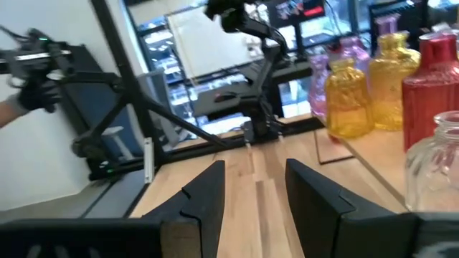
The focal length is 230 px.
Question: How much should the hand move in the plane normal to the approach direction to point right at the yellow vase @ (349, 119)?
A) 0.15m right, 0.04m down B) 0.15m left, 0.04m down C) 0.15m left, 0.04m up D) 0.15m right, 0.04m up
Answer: A

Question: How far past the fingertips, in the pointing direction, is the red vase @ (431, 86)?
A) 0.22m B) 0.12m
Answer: B

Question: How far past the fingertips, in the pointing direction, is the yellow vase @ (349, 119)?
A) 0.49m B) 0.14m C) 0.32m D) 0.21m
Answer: D

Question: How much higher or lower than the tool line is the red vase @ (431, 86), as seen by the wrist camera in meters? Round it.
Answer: 0.02m up

